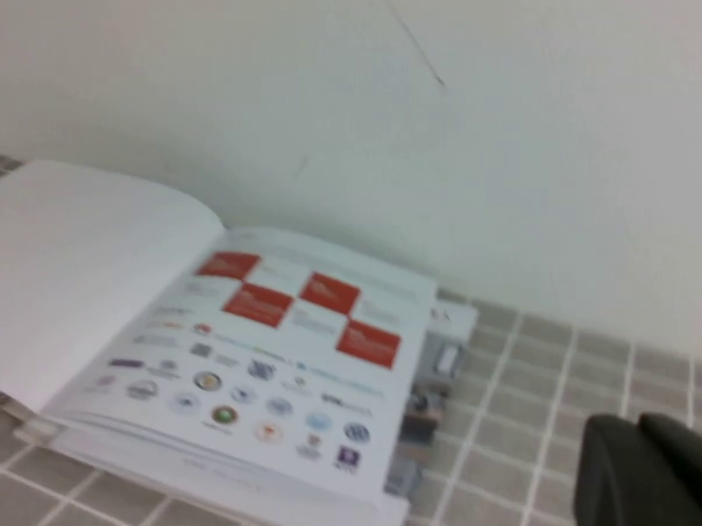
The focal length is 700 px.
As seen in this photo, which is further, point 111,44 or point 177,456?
point 111,44

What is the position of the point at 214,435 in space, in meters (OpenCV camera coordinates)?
(-0.086, 0.109, 0.443)

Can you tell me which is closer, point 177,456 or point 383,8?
point 177,456

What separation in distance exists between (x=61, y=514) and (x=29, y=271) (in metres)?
0.243

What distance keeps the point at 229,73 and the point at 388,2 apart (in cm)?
16.8

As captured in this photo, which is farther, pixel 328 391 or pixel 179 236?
pixel 179 236

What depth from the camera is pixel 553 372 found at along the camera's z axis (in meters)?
0.587

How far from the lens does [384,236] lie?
0.671 meters

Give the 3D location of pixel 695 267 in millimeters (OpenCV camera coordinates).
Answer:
(279, 3, 577)

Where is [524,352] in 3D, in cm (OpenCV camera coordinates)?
(14.9, 7.7, 60.7)

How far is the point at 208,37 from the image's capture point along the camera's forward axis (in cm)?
62.8

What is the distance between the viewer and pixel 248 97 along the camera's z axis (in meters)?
0.644

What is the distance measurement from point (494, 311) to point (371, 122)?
0.677ft

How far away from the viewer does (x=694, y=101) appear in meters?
0.505

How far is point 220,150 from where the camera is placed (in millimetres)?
688

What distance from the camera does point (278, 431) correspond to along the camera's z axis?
0.459 meters

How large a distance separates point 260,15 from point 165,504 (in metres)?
0.396

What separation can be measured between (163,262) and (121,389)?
18.2 centimetres

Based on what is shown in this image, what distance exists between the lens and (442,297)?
0.662 meters

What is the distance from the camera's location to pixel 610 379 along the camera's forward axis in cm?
59.2

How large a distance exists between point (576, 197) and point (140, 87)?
1.365 feet
